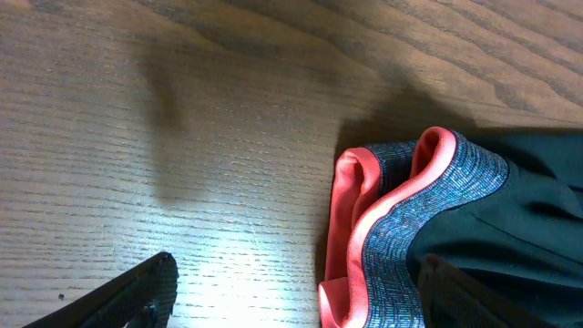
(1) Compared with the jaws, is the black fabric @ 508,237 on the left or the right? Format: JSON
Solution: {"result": "right"}
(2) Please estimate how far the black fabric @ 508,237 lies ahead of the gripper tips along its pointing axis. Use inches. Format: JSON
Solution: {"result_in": 3.2}
